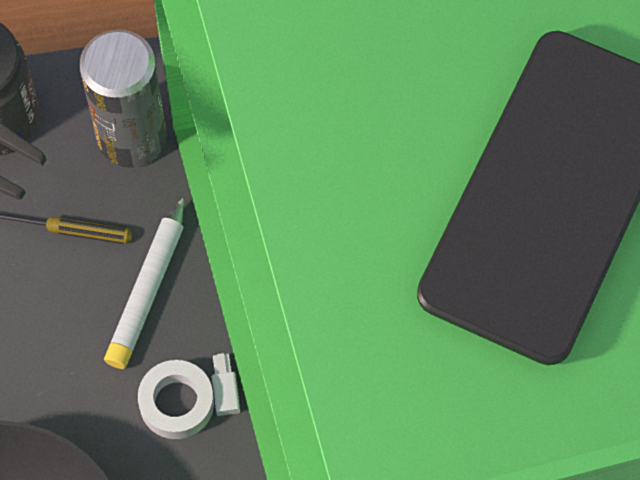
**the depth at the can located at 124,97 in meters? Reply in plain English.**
The camera sees the can located at 124,97 at a depth of 1.50 metres.

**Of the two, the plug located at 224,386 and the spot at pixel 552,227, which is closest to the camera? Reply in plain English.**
Of the plug located at 224,386 and the spot at pixel 552,227, nearest the camera position is the spot at pixel 552,227.

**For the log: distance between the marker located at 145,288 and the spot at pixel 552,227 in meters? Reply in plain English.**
From the marker located at 145,288 to the spot at pixel 552,227 it is 0.65 metres.

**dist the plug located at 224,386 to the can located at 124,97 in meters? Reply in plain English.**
The vector from the plug located at 224,386 to the can located at 124,97 has a length of 0.22 metres.

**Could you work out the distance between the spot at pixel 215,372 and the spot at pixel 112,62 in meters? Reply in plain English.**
The actual distance between the spot at pixel 215,372 and the spot at pixel 112,62 is close to 0.24 metres.

